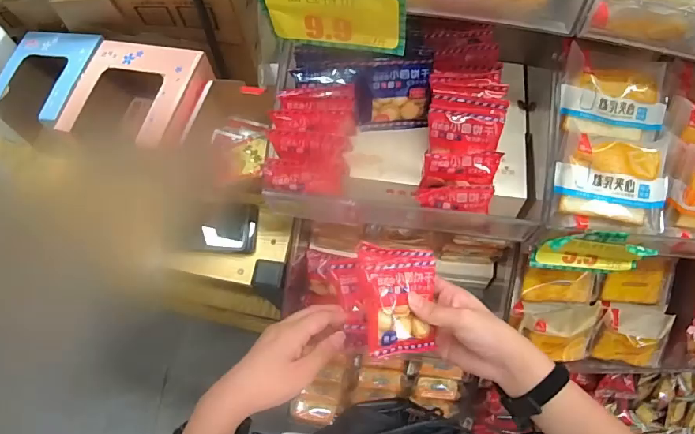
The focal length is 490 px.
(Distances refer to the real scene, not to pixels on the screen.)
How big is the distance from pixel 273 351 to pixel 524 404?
24.1cm

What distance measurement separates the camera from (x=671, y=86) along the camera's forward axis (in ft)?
1.529

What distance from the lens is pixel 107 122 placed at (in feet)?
2.512

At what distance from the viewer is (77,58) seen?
2.128 feet

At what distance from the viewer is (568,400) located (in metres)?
0.390

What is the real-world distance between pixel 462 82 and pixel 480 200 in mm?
136

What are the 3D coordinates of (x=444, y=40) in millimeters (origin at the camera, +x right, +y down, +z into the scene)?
(110, -198, 520)

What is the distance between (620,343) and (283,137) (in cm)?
56.0

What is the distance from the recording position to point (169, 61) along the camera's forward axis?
631 millimetres

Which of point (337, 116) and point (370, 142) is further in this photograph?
point (370, 142)

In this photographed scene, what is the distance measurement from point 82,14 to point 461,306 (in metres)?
0.689

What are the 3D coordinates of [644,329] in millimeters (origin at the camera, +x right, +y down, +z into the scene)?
(438, 180, 615)

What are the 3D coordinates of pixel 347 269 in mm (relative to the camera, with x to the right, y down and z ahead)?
(0, 51, 479)

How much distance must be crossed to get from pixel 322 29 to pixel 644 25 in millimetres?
312

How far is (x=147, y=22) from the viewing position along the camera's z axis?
67.2 cm

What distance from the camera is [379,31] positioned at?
433 mm

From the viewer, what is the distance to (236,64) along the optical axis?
0.738 metres

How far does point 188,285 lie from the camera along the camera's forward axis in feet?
3.288

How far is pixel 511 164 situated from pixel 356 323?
25.9 centimetres

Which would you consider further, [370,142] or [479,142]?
[370,142]
